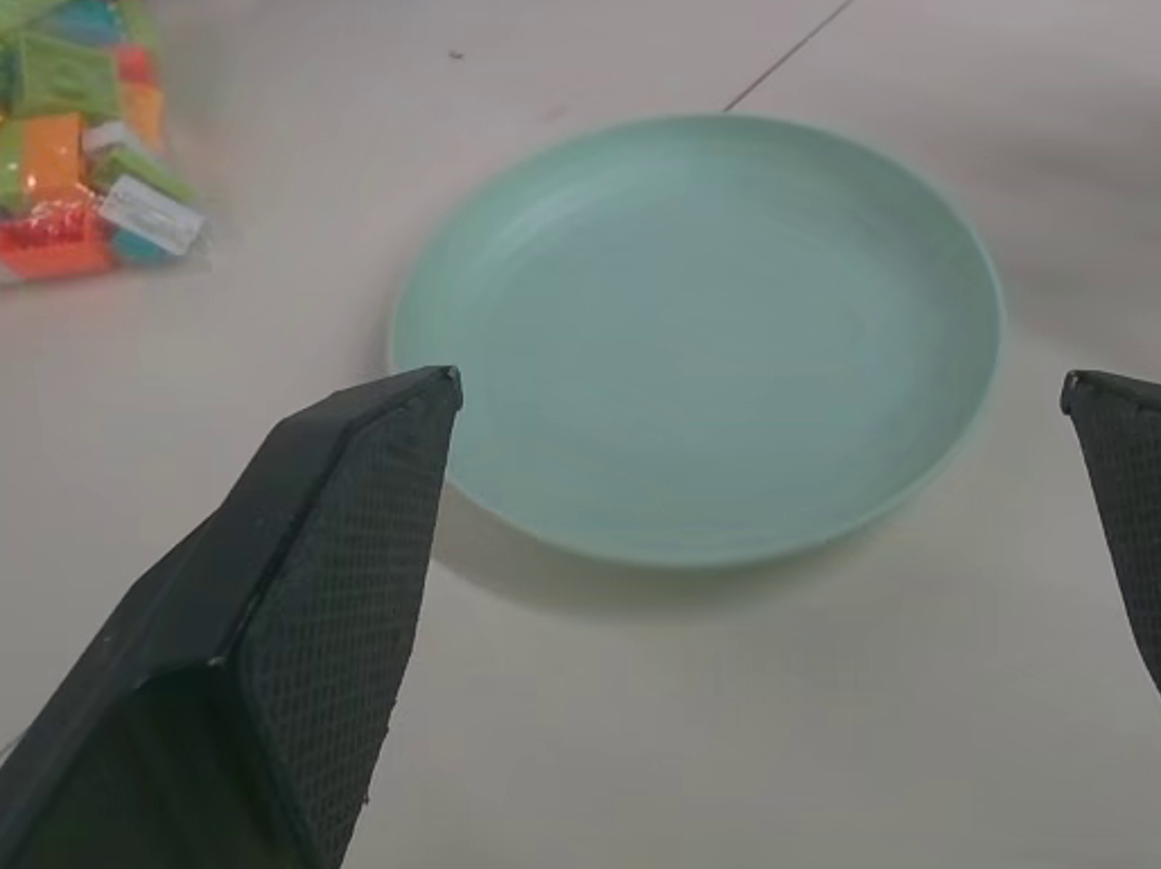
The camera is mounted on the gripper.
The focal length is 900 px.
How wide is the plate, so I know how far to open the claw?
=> 19.2 centimeters
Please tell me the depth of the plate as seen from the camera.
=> 29.9 centimeters
